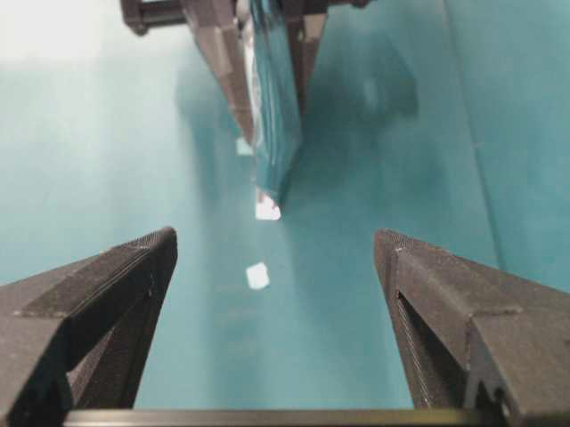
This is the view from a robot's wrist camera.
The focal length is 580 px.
[request] I want to know how far the spot at pixel [81, 20] is from the camera. Reply in plain English.
[reply] Roughly 40.9 centimeters.
[request] For this image, determine the depth of the spot at pixel [457, 347]. Reply in plain English.
[reply] I'd estimate 9.7 centimeters.
[request] If I'm looking through this camera, how far away is the spot at pixel [265, 71]? Reply in plain English.
[reply] Roughly 25.2 centimeters from the viewpoint.
[request] How far is the spot at pixel [469, 347] to the spot at pixel [81, 20]? Reply in plain English.
[reply] I'd say 39.5 centimeters.
